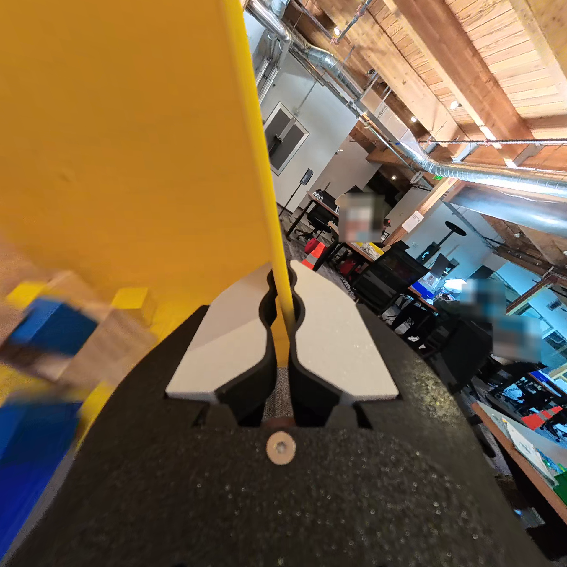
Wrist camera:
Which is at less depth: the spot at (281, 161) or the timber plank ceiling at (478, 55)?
spot at (281, 161)
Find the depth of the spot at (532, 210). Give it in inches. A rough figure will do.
141
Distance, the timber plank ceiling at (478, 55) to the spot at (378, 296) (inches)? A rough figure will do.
136
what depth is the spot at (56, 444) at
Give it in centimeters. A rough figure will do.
14
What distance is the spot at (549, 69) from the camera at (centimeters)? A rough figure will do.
229
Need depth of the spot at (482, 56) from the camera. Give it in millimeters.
3062
